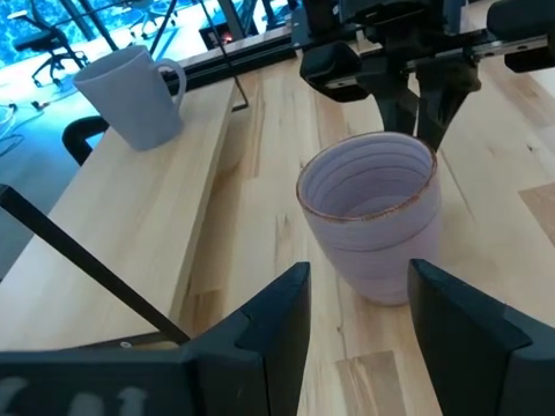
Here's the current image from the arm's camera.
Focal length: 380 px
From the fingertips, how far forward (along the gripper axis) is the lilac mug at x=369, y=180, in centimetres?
16.5
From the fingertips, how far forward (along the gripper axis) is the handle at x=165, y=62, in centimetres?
35.9
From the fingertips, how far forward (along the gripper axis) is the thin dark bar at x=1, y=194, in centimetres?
6.4
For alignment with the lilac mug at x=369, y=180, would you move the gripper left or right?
right
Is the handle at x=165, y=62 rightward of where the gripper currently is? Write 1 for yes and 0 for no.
0
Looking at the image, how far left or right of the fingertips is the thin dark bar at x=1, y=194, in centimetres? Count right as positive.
-15.7
